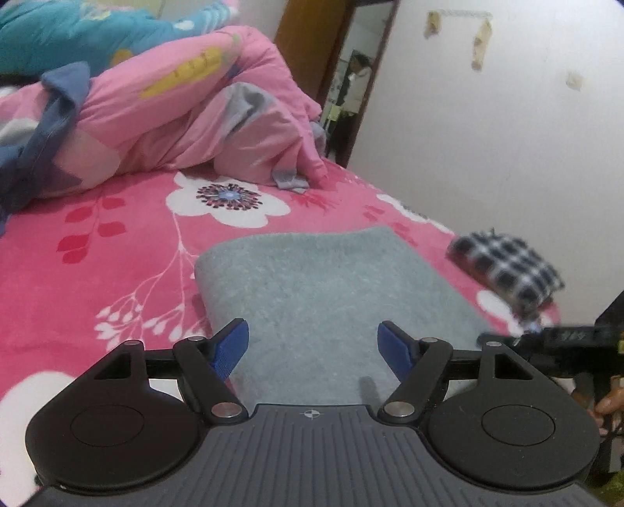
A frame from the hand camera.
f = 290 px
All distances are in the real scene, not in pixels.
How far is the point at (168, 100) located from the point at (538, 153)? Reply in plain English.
From the point at (168, 100) to the point at (538, 153) it is 60.5 inches.
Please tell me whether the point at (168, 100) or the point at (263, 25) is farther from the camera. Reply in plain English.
Out of the point at (168, 100) and the point at (263, 25), the one further from the camera is the point at (263, 25).
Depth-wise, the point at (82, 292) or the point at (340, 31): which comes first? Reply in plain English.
Between the point at (82, 292) and the point at (340, 31), the one more in the foreground is the point at (82, 292).
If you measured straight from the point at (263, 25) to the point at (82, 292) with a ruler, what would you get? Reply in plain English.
The actual distance between the point at (263, 25) and the point at (82, 292) is close to 102.4 inches.
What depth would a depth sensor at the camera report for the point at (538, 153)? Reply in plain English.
The point at (538, 153) lies at roughly 41.5 inches from the camera.
